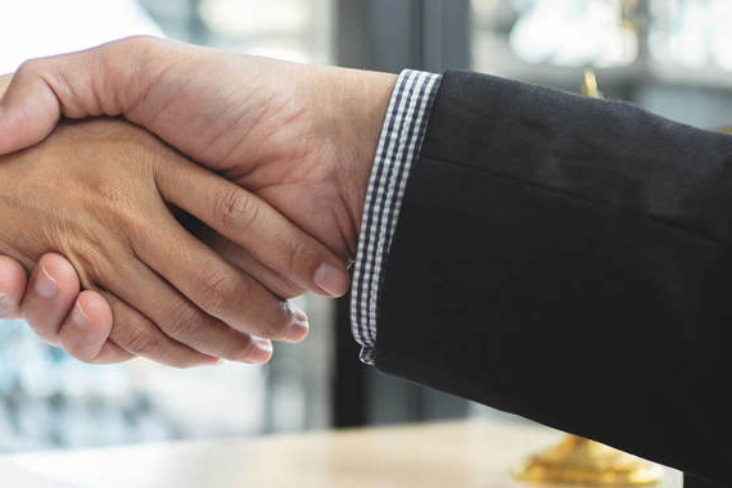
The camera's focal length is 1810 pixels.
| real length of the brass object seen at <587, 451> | 24.9 centimeters. |
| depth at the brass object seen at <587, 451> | 108.9 centimeters. |
